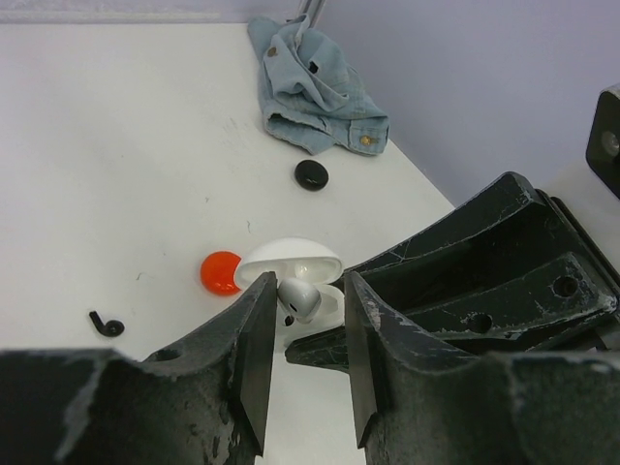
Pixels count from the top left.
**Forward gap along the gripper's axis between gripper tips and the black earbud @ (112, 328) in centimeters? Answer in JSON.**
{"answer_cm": 6.2}

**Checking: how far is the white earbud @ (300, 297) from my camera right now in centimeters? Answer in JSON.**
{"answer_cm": 15.4}

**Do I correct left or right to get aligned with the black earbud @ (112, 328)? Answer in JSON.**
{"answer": "left"}

